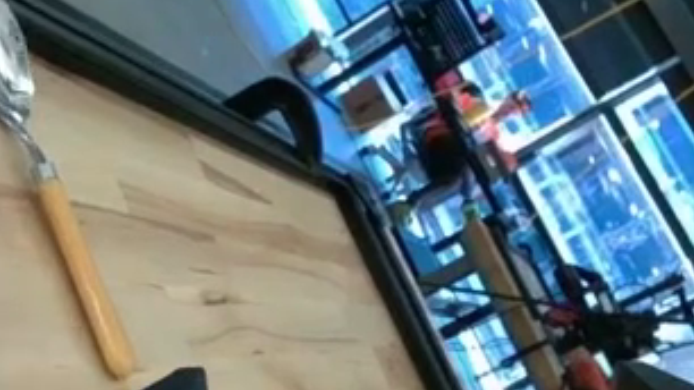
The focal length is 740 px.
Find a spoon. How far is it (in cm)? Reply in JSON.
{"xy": [1, 69], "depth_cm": 33.6}
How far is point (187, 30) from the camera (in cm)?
342.7
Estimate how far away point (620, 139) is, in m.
4.273
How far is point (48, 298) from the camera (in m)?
0.317
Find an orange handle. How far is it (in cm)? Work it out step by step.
Position in the image: (116, 352)
Edges: (45, 183), (126, 375)
Apparent span = sqrt((126 - 45)^2 + (375 - 183)^2) = 208 px
Actual span: about 9.7 cm
Depth = focal length * actual span / apparent span = 740 * 9.7 / 208 = 34.5 cm
